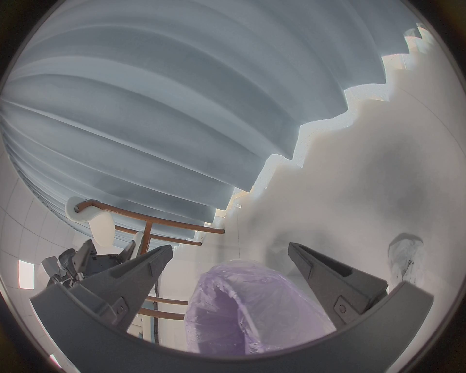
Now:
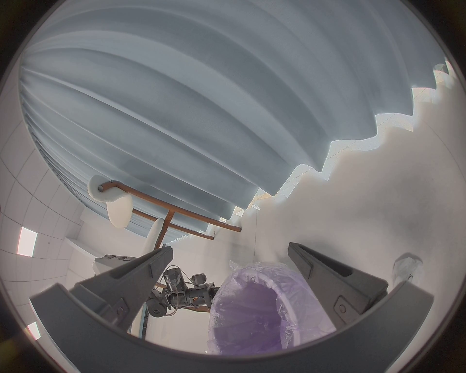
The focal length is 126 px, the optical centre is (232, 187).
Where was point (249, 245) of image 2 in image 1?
[234, 246]
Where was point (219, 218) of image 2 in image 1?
[203, 223]
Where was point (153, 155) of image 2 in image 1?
[121, 168]
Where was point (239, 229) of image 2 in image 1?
[223, 230]
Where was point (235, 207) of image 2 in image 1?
[216, 210]
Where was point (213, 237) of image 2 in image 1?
[201, 243]
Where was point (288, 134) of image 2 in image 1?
[246, 124]
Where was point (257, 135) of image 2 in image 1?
[219, 131]
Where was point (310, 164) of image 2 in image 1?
[280, 153]
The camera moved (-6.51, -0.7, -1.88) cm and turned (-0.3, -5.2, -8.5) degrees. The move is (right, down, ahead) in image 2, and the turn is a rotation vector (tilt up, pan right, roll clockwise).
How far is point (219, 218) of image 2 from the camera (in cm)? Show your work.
In image 1: (203, 223)
Lens distortion: small
Without the rotation = (203, 223) rotated by (0.3, 5.2, 8.5) degrees = (210, 218)
Shift in x = 210 - 219 = -9 px, too small to triangulate
Depth ≈ 90.9 cm
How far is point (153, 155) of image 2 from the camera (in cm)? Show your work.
In image 1: (121, 168)
Lens distortion: too large to triangulate
Depth ≈ 46.8 cm
